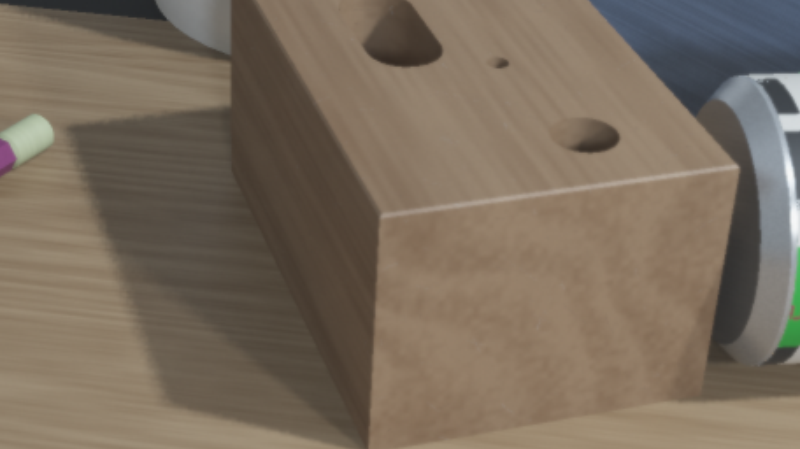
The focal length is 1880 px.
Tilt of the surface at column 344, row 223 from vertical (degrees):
0°
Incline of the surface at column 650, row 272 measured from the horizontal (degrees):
90°
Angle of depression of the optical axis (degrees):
33°
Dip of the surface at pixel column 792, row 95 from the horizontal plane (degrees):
2°
